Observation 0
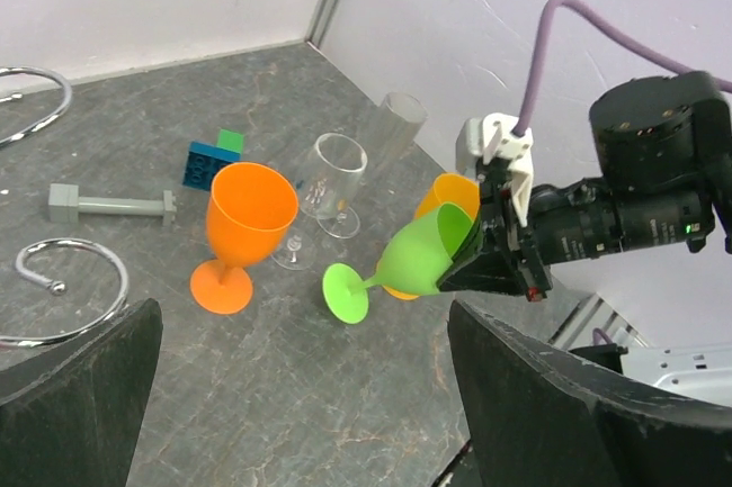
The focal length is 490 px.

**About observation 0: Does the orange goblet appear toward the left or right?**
left

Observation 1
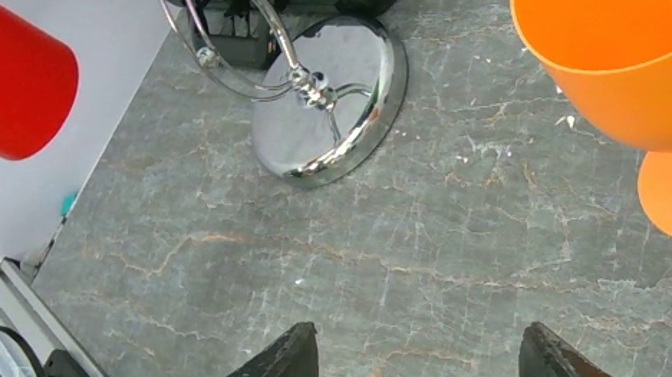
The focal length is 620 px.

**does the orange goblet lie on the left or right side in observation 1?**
right

